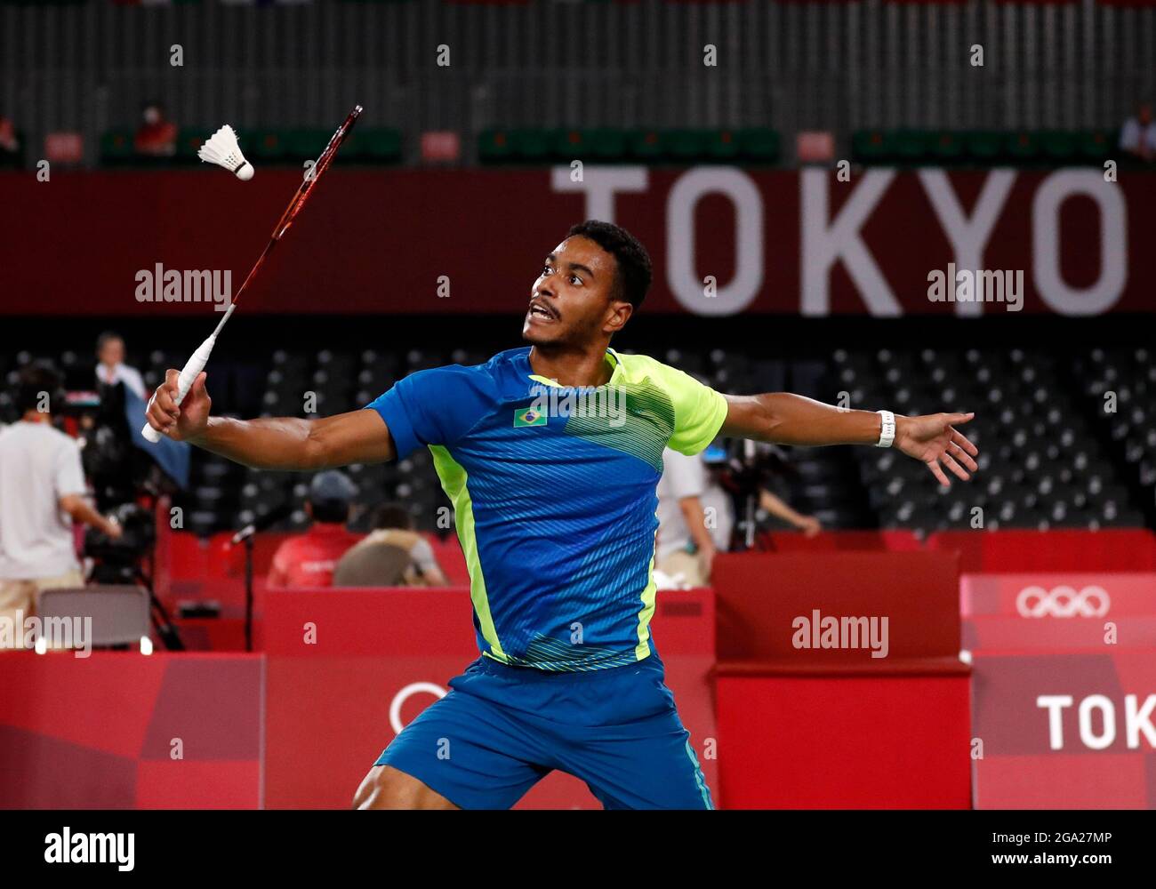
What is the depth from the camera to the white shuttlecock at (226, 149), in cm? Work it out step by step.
Edge pixels: (222, 126), (249, 180)
Physical span parallel to the image plane ~ 12.3 cm
Span in pixels = sqrt((249 - 222)**2 + (180 - 126)**2) = 60 px
Focal length ~ 1560 px
Depth = focal length * physical span / span in pixels = 1560 * 12.3 / 60 = 319.8 cm
